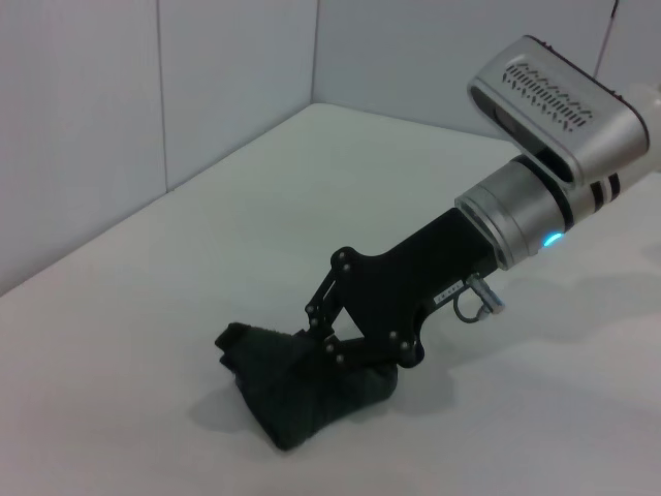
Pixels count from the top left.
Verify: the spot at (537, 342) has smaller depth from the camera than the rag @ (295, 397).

Nope.

